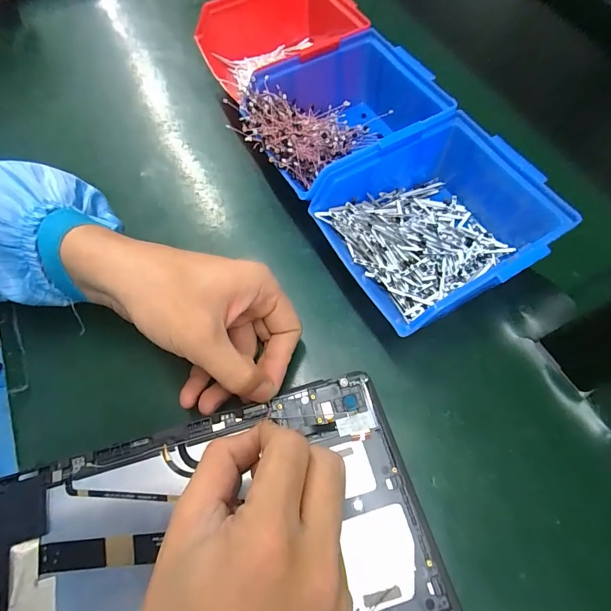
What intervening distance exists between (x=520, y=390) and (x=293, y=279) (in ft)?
0.595

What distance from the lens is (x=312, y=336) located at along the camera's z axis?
0.899ft

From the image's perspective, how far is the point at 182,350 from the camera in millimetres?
195

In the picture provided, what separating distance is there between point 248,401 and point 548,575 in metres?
0.201

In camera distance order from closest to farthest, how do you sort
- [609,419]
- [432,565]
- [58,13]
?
1. [432,565]
2. [609,419]
3. [58,13]

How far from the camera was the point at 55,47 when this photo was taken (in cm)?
47.4

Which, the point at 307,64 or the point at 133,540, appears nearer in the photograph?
the point at 133,540

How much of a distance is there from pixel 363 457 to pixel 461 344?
4.34 inches

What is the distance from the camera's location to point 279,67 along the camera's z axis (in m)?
0.303

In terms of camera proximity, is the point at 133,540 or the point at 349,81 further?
the point at 349,81

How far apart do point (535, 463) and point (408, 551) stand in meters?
0.103

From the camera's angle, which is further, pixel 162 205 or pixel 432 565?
pixel 162 205

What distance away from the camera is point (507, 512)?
8.78 inches

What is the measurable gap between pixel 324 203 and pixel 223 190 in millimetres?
115

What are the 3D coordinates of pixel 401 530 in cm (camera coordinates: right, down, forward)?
(5.3, 12.2, 19.9)

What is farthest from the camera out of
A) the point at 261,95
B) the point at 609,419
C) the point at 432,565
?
the point at 261,95

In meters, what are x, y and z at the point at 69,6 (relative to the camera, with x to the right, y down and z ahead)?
(-0.308, -0.391, 0.478)

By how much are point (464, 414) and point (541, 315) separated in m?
0.094

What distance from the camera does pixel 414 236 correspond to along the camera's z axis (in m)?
0.286

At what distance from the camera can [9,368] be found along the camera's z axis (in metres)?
0.268

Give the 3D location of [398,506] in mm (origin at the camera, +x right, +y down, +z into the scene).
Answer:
(52, 112, 204)

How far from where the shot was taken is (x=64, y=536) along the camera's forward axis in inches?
7.91

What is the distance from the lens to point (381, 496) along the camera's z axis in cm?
20.6
